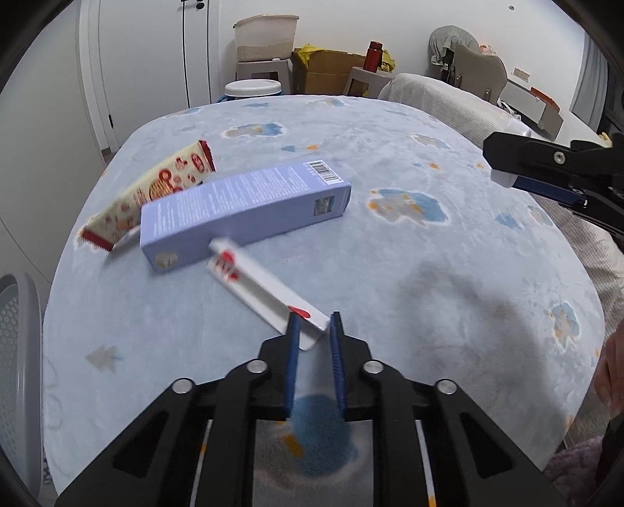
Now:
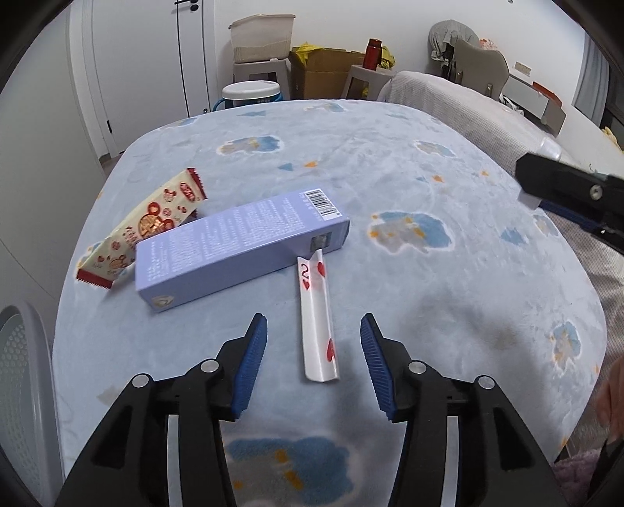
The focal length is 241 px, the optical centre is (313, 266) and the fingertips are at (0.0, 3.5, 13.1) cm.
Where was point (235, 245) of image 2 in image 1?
[243, 203]
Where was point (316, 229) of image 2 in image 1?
[321, 191]
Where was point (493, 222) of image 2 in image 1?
[488, 206]
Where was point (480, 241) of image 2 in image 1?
[476, 221]
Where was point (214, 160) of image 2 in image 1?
[219, 142]
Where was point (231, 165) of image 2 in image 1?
[235, 146]
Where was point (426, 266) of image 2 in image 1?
[425, 237]
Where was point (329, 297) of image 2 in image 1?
[330, 257]
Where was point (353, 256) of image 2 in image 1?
[353, 223]
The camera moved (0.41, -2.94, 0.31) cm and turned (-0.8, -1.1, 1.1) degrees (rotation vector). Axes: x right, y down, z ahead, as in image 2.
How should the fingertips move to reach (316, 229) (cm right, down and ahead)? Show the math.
Match in image 1: (321, 191)
Lens distortion: small
Corrected for the turn = (321, 191) rotated by (0.8, 1.1, -1.1) degrees = (324, 187)
Shift in y = 187 - 229 = -42 px
Pixels from centre = 187 - 266 = -79 px
Depth = (focal length * move down - pixels from centre * move ahead) / shift = (241 * (-2.94) - (-79) * 0.31) / (-42) = (-708.54 - (-24.49)) / (-42) = -684.05 / (-42) = 16.3 cm
Right of the camera = (x - centre x) * depth / focal length = (316 - 313) * 16.3 / 241 = 0.2 cm
Down from the camera = (y - centre y) * depth / focal length = (229 - 266) * 16.3 / 241 = -2.5 cm
Offset = (right, down, depth) - fingertips = (0.2, -2.5, 16.3) - (0.0, 3.5, 13.1) = (0.2, -6.0, 3.2) cm
Between the fingers? no
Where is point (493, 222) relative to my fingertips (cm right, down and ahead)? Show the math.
Match in image 1: (488, 206)
Lens distortion: too large to triangulate
Depth by eye ~ 23.0 cm
Right of the camera ~ 22.0 cm
Down from the camera ~ -5.4 cm
Offset = (right, down, depth) - fingertips = (22.0, -5.4, 23.0) - (0.0, 3.5, 13.1) = (22.0, -8.9, 9.9) cm
Between the fingers? no
